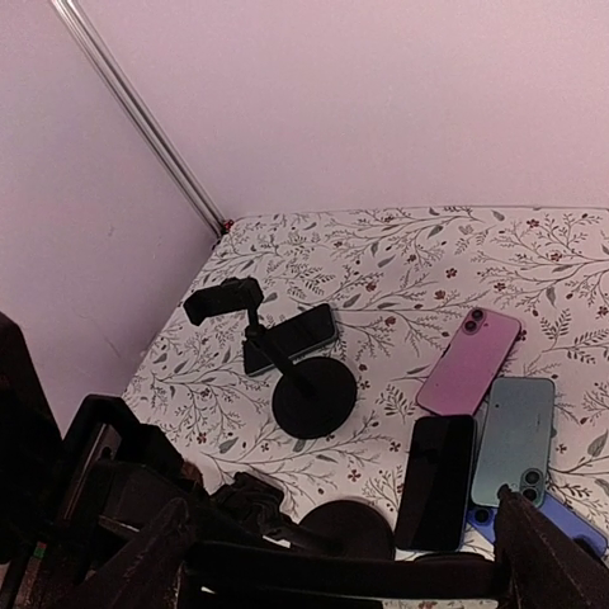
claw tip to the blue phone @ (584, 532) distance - 34.4 cm.
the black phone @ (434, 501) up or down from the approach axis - Down.
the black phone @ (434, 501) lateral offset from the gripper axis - Right: 9.0 cm.
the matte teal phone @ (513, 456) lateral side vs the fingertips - Right.
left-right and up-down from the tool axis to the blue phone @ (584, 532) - Right: 21.8 cm and down: 23.3 cm.
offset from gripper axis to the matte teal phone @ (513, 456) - Right: 16.6 cm and down: 20.9 cm.
